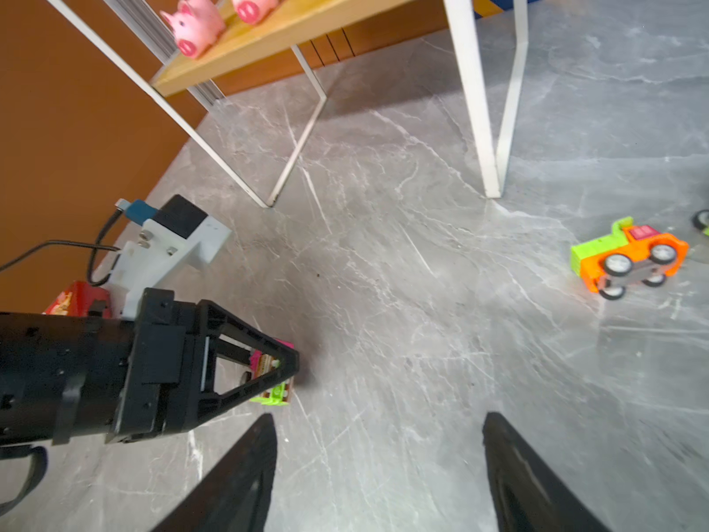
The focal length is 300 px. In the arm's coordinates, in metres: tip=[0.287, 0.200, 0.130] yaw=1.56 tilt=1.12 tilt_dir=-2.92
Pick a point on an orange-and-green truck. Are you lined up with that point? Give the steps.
Orange-and-green truck: pixel (639, 253)
Where the gripper would land if lowered straight down: (457, 448)
Offset right in the picture ≈ 0.121 m
Offset up in the picture ≈ 0.082 m
Picture right, in the arm's axes = (cos(yaw), sin(yaw)) = (cos(1.56), sin(1.56)) = (0.011, 1.000)
Picture up, in the arm's axes = (-sin(yaw), cos(yaw)) = (-1.000, 0.011)
Move = offset right × picture right + offset up × picture up = 0.121 × (0.011, 1.000) + 0.082 × (-1.000, 0.011) = (-0.081, 0.122) m
Target = tip + move = (0.287, 0.200) + (-0.081, 0.122) = (0.206, 0.322) m
Length of the move = √((-0.081)² + 0.122²) = 0.146 m
Lined up (within 0.02 m)? 0.146 ≥ 0.02, so no
